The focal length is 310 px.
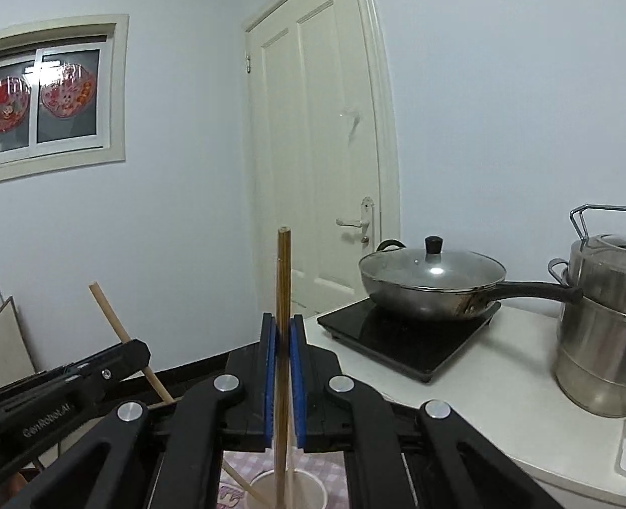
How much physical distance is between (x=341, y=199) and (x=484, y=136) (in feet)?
1.954

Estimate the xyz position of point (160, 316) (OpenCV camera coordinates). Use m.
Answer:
(-0.809, 0.341, 1.506)

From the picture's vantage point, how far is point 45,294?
110.3cm

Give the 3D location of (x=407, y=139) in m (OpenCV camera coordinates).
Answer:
(0.294, -0.346, 0.873)

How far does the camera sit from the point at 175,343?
157.8 centimetres

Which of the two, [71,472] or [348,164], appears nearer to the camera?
[71,472]

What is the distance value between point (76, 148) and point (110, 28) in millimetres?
707

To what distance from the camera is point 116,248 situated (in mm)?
1321

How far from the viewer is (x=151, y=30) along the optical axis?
3.911 ft

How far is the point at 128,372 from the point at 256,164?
61.42 inches

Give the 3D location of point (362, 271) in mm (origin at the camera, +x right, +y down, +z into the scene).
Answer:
(101, 34, 629)

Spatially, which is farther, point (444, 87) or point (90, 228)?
point (90, 228)

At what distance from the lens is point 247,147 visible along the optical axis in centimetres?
161.3

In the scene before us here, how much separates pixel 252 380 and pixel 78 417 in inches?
2.92

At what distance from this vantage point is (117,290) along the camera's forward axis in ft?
4.425

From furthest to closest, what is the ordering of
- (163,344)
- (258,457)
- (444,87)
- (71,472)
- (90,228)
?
(163,344) → (90,228) → (444,87) → (258,457) → (71,472)

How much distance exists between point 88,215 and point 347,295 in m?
1.261

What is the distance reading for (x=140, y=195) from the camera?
1.356m

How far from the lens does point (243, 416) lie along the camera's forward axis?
6.9cm

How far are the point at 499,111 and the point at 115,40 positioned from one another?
1725mm

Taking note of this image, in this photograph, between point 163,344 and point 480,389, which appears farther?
point 163,344

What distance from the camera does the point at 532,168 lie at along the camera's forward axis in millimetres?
597

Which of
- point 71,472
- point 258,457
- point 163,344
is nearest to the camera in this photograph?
point 71,472
